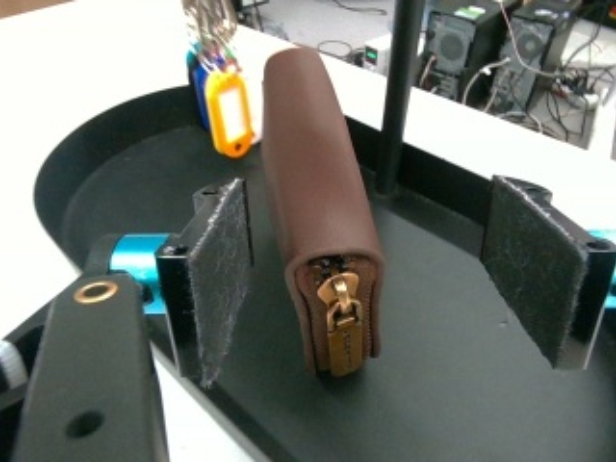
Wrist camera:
1. Can you see a thin black post? Answer yes or no.
yes
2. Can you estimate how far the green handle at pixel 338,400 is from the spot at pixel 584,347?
No green handle in view, so I can't say.
3. Check whether the camera can see a brown zipped pouch. Answer yes or no.
yes
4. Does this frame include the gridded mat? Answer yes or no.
no
